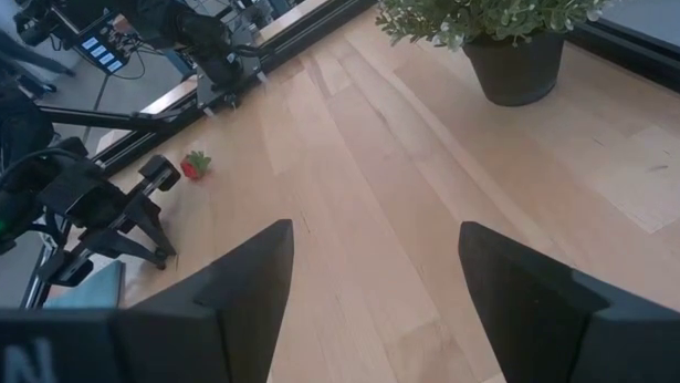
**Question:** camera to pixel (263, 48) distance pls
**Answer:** The camera is separated from pixel (263, 48) by 62.4 centimetres.

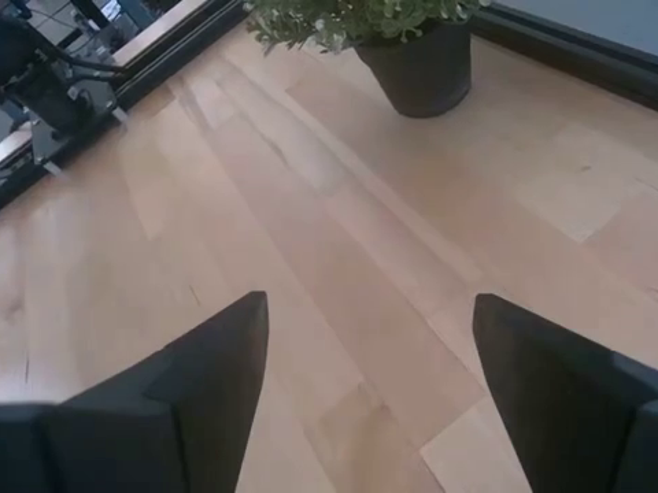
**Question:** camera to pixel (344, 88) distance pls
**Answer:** The camera is separated from pixel (344, 88) by 41.0 centimetres.

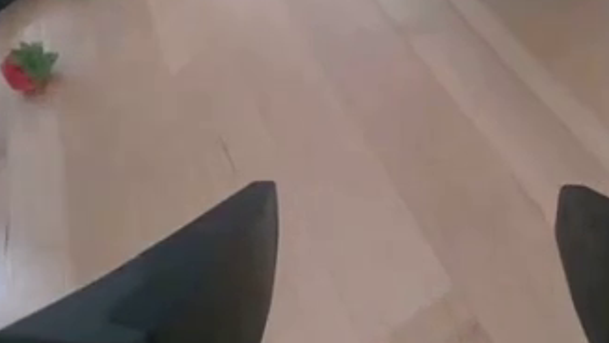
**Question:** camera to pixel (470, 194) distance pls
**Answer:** The camera is separated from pixel (470, 194) by 27.2 centimetres.

